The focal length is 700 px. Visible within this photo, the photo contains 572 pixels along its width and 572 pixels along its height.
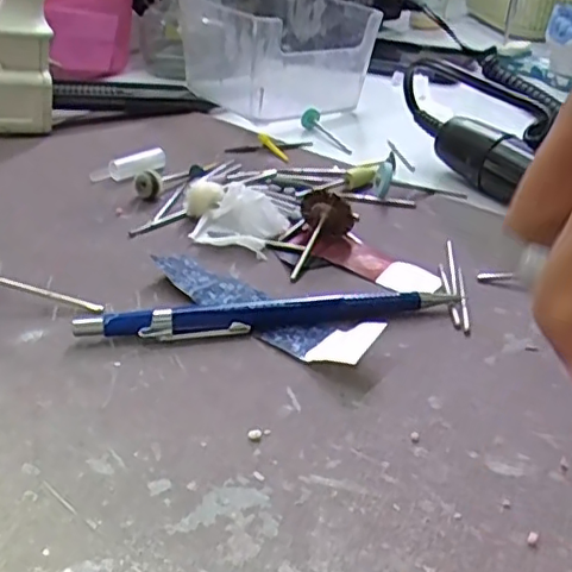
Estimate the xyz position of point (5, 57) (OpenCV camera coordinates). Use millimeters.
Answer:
(-153, -124, 382)

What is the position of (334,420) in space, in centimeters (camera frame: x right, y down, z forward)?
(1.5, 4.0, 21.0)

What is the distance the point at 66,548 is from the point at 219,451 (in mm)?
48

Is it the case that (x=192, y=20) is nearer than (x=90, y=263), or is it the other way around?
(x=90, y=263)

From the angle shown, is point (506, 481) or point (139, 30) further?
point (139, 30)

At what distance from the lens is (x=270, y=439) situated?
20.2 centimetres

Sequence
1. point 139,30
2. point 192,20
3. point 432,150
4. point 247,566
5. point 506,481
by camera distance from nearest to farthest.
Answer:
1. point 247,566
2. point 506,481
3. point 432,150
4. point 192,20
5. point 139,30

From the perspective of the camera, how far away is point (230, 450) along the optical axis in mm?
197

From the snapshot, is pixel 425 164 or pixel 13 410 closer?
pixel 13 410

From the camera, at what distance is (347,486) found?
7.39 inches

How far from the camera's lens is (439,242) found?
30.7cm

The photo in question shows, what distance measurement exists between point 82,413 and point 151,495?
39mm

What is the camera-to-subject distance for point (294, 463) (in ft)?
0.64

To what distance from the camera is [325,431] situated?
0.20 m

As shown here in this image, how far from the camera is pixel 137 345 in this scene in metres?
0.23

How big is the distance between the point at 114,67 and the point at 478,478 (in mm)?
432

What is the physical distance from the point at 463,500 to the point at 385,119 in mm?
300

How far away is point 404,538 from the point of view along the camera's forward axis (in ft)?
0.57

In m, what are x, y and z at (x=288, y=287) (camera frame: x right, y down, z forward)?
(0.001, 0.000, 0.269)

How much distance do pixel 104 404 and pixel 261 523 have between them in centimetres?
6.5

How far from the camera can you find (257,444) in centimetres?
20.0

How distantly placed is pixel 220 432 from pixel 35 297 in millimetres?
98

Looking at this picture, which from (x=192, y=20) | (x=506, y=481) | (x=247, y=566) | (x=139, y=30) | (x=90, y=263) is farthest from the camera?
(x=139, y=30)
